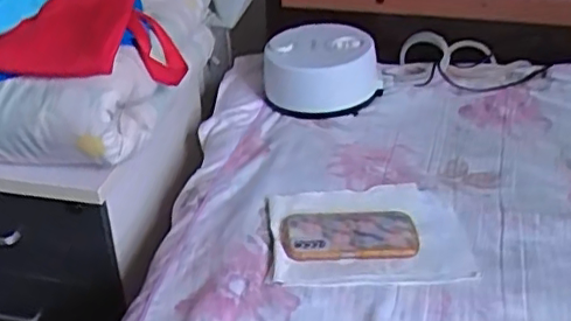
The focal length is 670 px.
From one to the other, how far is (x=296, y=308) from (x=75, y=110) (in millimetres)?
375

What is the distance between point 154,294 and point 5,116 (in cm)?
29.9

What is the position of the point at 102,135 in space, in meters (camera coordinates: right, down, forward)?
(-0.233, -0.031, 0.856)

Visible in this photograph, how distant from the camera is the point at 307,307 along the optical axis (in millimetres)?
754

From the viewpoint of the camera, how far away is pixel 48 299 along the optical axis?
3.397 ft

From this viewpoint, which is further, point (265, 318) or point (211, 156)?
point (211, 156)

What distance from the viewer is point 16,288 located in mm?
1043

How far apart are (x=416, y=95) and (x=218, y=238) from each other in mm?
529

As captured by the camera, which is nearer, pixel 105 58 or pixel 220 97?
pixel 105 58

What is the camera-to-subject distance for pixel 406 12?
1350mm

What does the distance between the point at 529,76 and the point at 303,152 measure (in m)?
0.553

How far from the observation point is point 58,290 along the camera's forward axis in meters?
1.021

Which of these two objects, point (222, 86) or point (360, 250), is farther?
point (222, 86)

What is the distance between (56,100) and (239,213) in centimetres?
28.2

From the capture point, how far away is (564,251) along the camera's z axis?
0.868 meters

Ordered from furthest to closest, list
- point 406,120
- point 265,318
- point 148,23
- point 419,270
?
point 406,120
point 148,23
point 419,270
point 265,318

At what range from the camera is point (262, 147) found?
1.074 metres

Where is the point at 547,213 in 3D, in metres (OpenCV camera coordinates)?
(0.373, 0.075, 0.943)

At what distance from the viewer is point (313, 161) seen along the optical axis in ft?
3.358

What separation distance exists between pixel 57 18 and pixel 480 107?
2.448 feet

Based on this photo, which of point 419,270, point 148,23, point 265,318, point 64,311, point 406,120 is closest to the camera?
point 265,318

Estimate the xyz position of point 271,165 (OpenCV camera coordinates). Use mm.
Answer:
(-21, 7, 1020)

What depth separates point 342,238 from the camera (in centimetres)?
85.2
